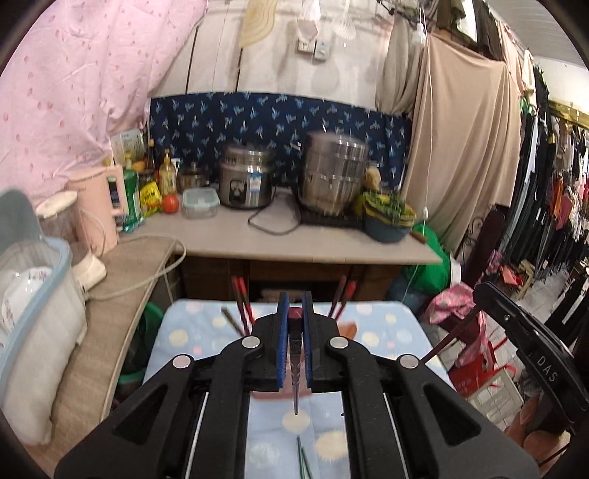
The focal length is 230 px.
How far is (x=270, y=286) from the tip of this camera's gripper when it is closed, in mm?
1118

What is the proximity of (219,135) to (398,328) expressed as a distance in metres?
1.134

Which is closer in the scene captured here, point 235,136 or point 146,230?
point 146,230

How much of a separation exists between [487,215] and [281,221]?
131.3 centimetres

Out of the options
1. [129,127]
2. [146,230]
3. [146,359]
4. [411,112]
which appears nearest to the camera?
[146,359]

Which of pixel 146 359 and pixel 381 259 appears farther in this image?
pixel 381 259

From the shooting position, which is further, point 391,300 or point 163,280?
point 391,300

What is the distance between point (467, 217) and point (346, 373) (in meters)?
1.519

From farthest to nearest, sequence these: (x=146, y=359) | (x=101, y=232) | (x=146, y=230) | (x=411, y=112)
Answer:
(x=411, y=112), (x=146, y=230), (x=146, y=359), (x=101, y=232)

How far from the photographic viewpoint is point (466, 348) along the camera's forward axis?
875mm

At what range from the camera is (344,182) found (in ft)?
2.787

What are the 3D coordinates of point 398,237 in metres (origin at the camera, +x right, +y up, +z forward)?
(0.434, 0.008, 0.885)

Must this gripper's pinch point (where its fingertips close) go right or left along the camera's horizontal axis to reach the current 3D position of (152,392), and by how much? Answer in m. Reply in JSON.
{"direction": "left", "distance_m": 0.044}

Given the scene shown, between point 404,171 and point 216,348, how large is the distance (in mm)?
1223

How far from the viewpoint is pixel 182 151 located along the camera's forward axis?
1.055 m

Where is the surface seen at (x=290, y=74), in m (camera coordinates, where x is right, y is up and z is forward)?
(-0.029, 0.895, 0.997)

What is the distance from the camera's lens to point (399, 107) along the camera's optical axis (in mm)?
1035

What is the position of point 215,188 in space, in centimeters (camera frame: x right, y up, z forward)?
(-38.8, 24.6, 103.8)

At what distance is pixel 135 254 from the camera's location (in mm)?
541

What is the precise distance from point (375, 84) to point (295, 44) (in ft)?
1.727

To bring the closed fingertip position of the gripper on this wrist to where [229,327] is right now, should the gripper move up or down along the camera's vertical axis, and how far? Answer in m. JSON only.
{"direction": "down", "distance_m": 0.172}

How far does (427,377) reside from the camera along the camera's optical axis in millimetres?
54

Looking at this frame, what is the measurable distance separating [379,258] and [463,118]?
1002mm

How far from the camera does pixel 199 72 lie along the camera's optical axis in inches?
35.51

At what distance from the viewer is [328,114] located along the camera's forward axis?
1.034 metres

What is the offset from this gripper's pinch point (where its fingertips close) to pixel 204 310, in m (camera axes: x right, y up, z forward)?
(-0.229, -0.144, 0.388)

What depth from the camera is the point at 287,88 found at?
3.408 ft
